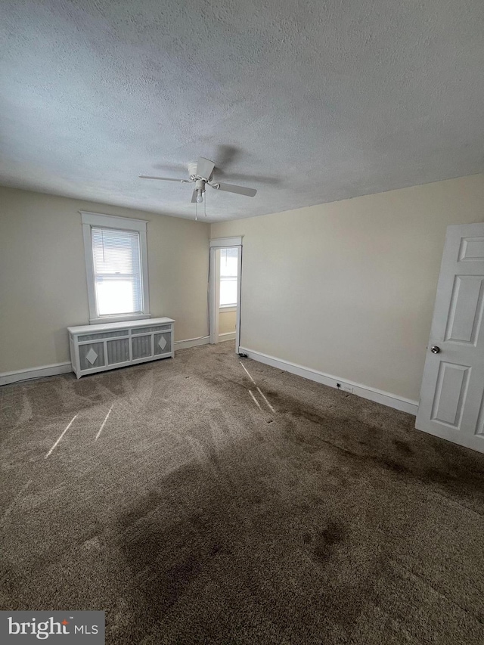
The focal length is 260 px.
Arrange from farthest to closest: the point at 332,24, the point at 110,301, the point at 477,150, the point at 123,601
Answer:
1. the point at 110,301
2. the point at 477,150
3. the point at 123,601
4. the point at 332,24

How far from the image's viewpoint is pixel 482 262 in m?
2.26

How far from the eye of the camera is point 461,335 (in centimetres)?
243

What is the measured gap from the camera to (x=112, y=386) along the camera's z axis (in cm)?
354

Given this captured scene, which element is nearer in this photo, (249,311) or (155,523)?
(155,523)

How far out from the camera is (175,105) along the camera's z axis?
154cm

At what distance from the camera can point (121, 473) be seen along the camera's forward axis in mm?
2033

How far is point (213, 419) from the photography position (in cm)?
282

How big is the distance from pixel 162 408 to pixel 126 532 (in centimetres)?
148

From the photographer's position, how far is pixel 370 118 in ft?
5.22

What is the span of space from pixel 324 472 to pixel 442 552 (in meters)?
0.79

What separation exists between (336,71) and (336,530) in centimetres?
256

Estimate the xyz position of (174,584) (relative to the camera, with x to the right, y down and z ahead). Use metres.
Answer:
(-0.35, 1.34, 1.31)

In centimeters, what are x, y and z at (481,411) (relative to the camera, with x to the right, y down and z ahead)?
(223, 83, 239)

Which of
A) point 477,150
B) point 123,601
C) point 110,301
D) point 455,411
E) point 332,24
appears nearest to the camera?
point 332,24

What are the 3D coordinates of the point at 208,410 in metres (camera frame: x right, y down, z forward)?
(-0.39, 1.03, 2.98)

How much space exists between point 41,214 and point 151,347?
95.9 inches

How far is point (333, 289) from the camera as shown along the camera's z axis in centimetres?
359

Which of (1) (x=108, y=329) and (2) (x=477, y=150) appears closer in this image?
(2) (x=477, y=150)

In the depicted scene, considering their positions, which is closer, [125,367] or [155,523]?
[155,523]

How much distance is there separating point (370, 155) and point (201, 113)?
1388 mm

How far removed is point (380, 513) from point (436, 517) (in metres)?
0.37

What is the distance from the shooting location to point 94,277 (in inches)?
159
